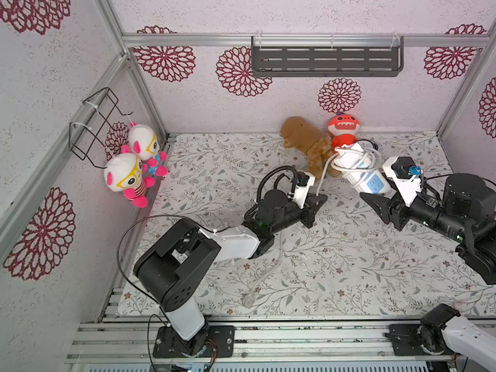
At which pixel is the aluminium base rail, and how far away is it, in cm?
(361, 343), 76.7 cm
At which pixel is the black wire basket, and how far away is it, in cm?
(101, 107), 82.0 cm
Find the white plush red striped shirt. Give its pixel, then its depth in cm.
(124, 173), 86.0 cm
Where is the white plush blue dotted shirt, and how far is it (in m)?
(144, 144), 0.960 m
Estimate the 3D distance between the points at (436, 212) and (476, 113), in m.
0.737
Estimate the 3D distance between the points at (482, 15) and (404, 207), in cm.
76.1
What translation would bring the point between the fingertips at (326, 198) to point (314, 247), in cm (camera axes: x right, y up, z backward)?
-2.9, -16.5, -7.4
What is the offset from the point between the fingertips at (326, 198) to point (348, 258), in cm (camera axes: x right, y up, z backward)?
7.5, -19.1, -5.5
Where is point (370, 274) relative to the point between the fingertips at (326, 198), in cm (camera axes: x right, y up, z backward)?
13.5, -23.2, -2.5
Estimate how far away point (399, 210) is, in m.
0.529
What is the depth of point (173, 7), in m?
0.885
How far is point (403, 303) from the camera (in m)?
0.821
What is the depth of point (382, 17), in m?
0.916
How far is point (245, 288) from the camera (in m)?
0.845
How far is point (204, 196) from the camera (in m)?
1.046
